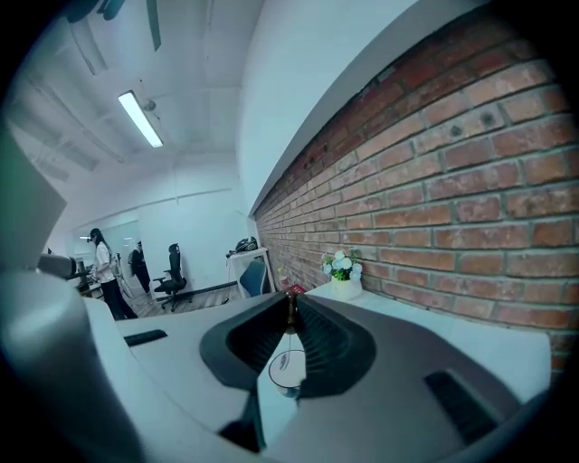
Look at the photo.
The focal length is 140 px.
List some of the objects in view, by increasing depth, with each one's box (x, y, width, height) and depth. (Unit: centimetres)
1. white flower pot: [331, 276, 32, 25]; 46.1 cm
2. blue chair: [240, 258, 30, 40]; 103.5 cm
3. black office chair: [154, 243, 33, 69]; 187.0 cm

